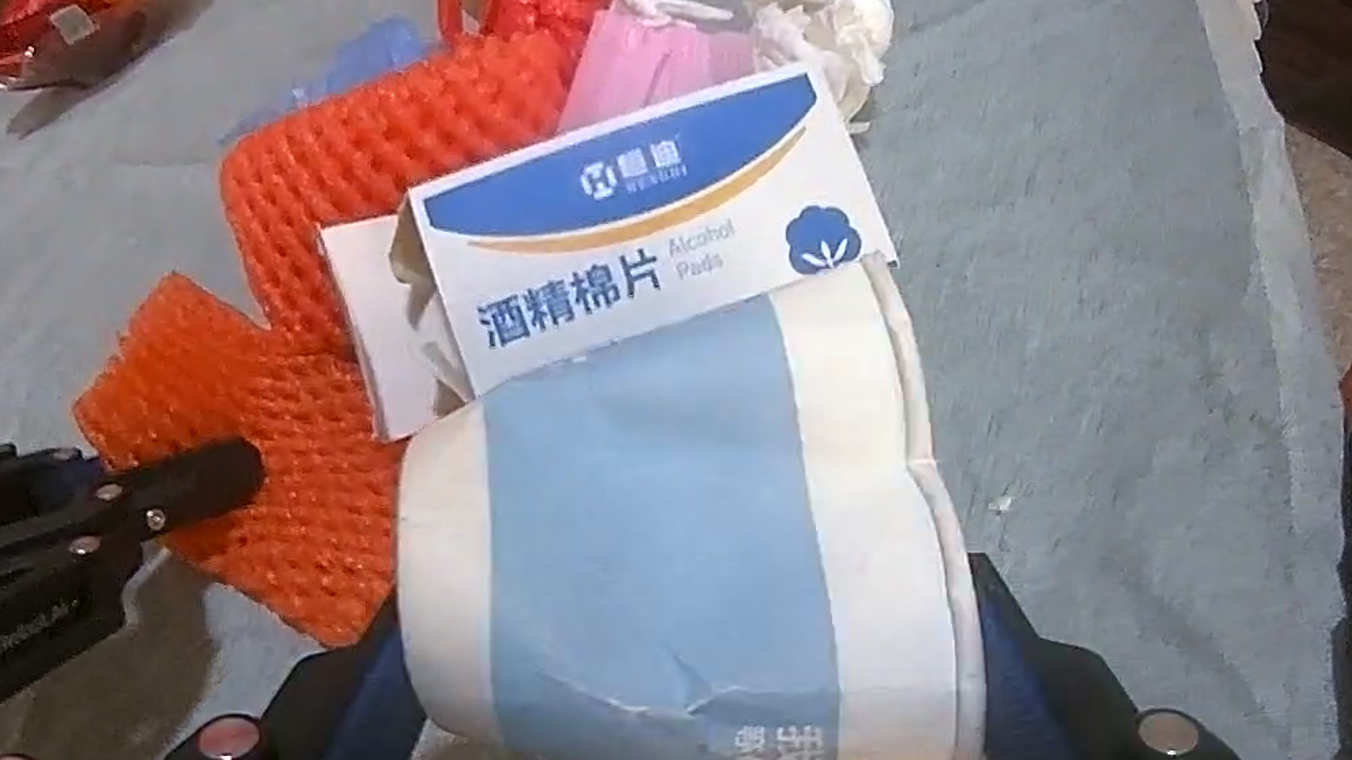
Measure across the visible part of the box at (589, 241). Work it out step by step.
Physical size ≈ 10.1 cm
Opposite edges: (439, 291), (857, 153)
Size in the image = √((857 - 439)² + (291 - 153)²) = 440 px
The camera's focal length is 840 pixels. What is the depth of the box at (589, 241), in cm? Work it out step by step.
Depth = focal length × physical size / size in the image = 840 × 10.1 / 440 = 19.3 cm
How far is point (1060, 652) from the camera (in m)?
0.088
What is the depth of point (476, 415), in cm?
11.2
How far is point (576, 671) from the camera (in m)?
0.093
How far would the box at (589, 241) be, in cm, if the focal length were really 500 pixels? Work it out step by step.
Depth = focal length × physical size / size in the image = 500 × 10.1 / 440 = 11.5 cm
